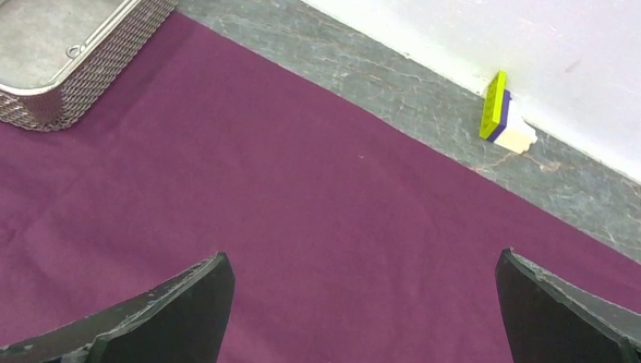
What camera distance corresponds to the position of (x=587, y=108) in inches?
22.58

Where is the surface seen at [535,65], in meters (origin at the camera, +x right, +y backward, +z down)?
(0.268, -0.568, -0.144)

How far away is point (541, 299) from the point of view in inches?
4.21

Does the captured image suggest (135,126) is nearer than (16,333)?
No

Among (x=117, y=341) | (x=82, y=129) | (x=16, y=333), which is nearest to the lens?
(x=117, y=341)

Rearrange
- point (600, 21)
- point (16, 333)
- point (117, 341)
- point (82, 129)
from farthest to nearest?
point (600, 21) > point (82, 129) > point (16, 333) > point (117, 341)

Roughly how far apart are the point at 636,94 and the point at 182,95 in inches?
20.27

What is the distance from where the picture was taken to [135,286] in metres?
0.381

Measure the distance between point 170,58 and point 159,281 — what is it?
247 mm

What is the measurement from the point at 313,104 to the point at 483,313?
0.929ft

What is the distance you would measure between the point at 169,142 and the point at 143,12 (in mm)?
130

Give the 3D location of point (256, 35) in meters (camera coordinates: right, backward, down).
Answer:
(-0.072, -0.569, -0.169)

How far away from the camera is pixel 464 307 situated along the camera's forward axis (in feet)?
1.412

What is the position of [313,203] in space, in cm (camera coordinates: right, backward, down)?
(-0.6, -45.9, 2.1)

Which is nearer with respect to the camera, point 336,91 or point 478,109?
point 336,91

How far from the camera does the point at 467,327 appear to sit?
42.1 cm

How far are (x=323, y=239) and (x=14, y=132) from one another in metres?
0.281

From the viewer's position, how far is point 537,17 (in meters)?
0.529

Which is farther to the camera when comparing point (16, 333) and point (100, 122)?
point (100, 122)

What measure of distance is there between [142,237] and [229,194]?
83mm

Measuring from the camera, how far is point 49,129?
17.09 inches

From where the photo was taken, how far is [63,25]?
0.502 metres

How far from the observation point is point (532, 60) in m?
0.566
